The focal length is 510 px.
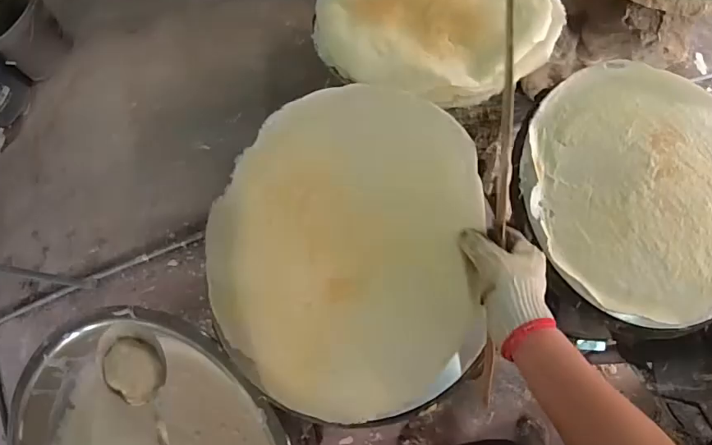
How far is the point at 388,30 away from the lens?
0.749 m

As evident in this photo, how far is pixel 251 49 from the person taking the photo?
72.36 inches

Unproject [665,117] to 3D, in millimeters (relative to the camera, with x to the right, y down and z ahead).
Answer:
(450, -160, 630)

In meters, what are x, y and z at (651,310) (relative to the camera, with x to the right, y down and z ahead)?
(0.377, 0.112, 0.561)

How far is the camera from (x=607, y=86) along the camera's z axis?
65.2cm

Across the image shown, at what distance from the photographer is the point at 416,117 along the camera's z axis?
21.26 inches

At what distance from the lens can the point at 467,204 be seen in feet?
1.650

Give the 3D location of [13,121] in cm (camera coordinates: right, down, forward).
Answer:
(-162.6, -48.1, 194.1)

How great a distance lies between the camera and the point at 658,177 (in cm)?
60.4

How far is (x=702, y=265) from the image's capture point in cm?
56.7

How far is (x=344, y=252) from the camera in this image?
55.2 centimetres

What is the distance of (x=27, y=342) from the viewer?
147.0 centimetres
